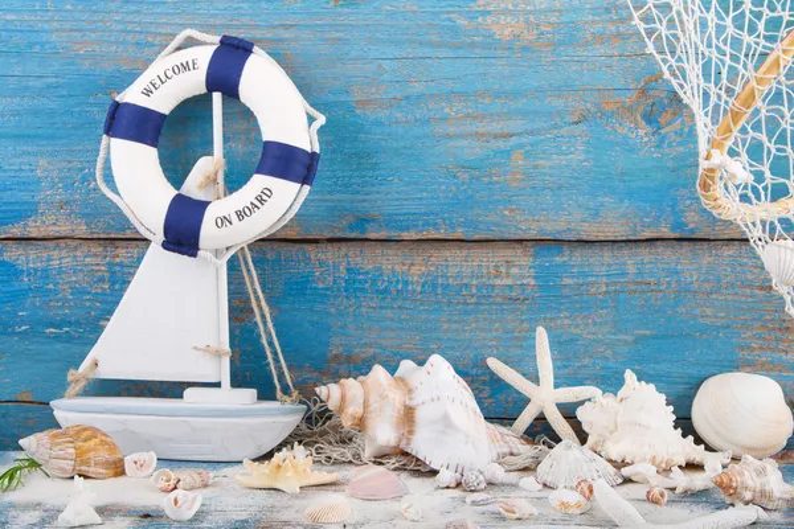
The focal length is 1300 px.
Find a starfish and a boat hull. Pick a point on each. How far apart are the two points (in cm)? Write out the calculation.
Starfish: at (543, 390), depth ≈ 92.4 cm
Boat hull: at (183, 426), depth ≈ 88.9 cm
Difference in the image plane ≈ 25.1 cm
Depth difference = 92.4 − 88.9 = 3.5 cm
Straight-line distance = √(difference in the image plane² + depth difference²) = √(25.1² + 3.5²) = 25.3 cm
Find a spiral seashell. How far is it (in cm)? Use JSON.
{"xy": [76, 452], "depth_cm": 84.8}
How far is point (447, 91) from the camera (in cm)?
95.4
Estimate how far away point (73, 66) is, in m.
0.956
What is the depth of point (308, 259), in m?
0.963
